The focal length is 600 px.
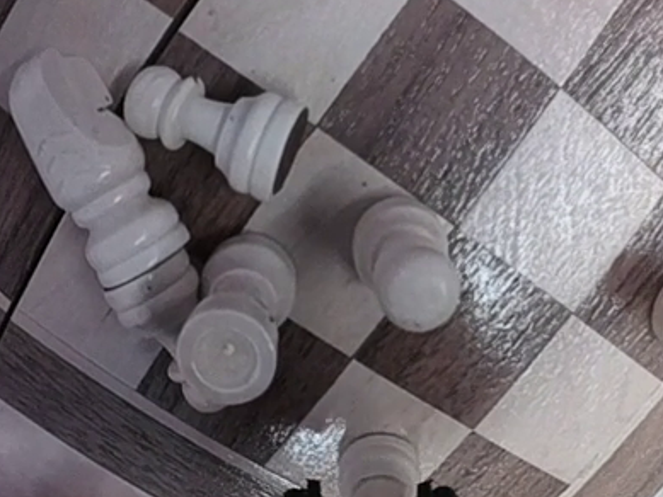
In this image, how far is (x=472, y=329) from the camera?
109mm

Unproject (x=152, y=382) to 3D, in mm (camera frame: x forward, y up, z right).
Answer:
(111, -26, -34)

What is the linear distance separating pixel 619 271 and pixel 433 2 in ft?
0.20

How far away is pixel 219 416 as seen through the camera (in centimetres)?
11.3

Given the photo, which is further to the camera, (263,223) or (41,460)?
(41,460)

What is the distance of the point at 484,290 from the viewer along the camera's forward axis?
10.6 cm

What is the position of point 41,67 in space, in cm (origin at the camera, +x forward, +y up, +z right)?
(8.1, 2.7, -4.4)

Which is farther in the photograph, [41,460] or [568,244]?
[41,460]

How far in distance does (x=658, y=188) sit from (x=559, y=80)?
29 mm

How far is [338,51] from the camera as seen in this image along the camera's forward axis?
95 mm

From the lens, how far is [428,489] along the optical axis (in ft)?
0.29

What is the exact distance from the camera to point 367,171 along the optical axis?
0.10m

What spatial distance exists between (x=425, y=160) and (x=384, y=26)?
24mm

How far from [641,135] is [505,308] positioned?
0.135 ft

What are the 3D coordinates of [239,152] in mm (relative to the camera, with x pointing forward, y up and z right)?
(85, 14, -13)

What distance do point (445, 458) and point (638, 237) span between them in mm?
58

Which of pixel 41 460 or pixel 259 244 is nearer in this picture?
pixel 259 244

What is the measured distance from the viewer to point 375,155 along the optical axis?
9.9cm

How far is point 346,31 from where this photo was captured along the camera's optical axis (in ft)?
0.31

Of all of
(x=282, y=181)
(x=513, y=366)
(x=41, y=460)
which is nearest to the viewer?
(x=282, y=181)

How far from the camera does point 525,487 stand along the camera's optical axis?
0.12 metres

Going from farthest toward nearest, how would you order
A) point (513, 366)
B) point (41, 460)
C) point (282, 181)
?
point (41, 460) > point (513, 366) > point (282, 181)
